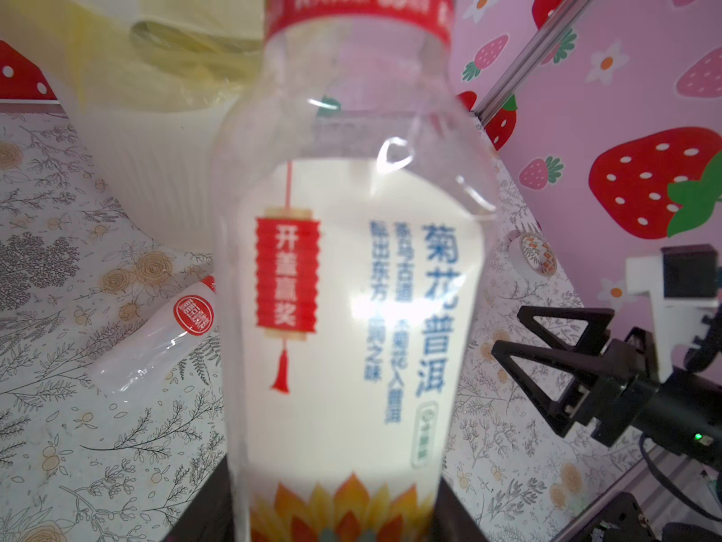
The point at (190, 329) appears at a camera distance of 293 millimetres.
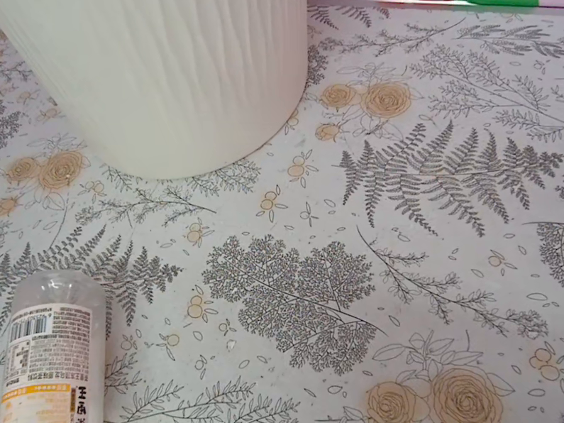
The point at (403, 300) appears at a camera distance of 313 millimetres.
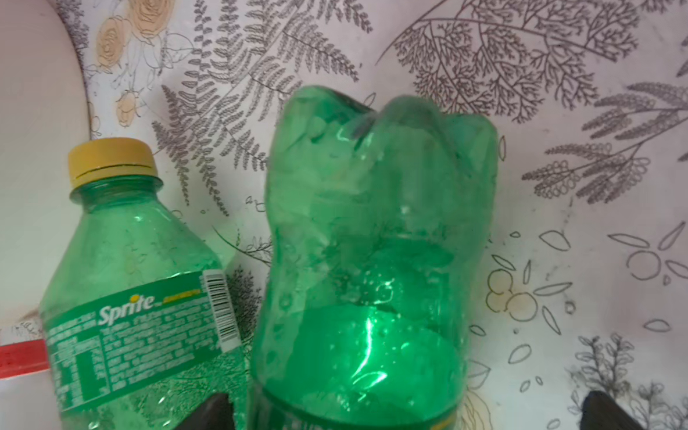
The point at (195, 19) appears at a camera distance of 203 millimetres.
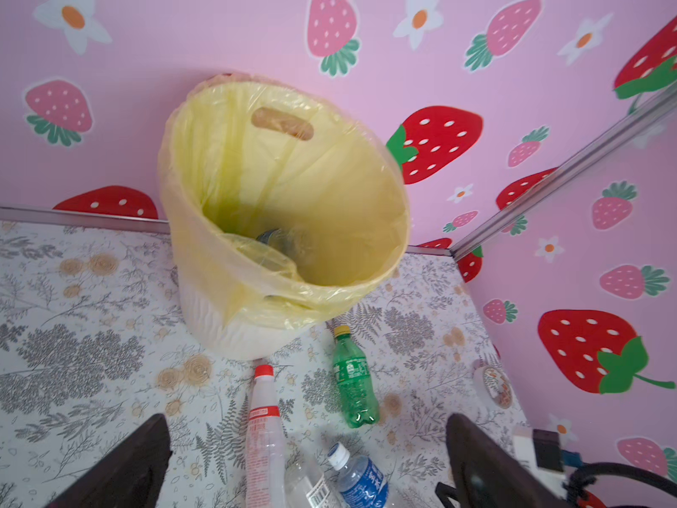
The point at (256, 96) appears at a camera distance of 342 millimetres.
